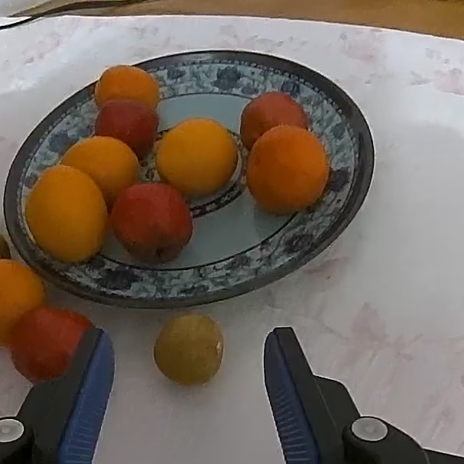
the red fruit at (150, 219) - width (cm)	3.2
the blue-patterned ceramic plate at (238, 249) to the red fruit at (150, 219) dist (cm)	4.0
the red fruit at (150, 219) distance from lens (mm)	173
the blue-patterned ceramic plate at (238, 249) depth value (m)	0.190
